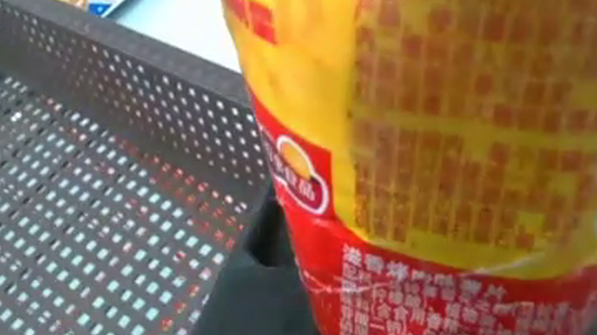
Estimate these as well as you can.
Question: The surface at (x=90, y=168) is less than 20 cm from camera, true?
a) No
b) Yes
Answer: a

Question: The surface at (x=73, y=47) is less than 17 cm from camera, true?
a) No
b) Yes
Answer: a

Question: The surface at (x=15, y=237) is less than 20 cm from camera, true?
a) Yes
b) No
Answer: b

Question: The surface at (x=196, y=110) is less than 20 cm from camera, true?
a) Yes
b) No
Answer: b

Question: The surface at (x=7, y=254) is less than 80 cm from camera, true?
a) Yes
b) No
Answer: a

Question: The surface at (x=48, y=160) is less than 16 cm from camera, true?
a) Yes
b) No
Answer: b

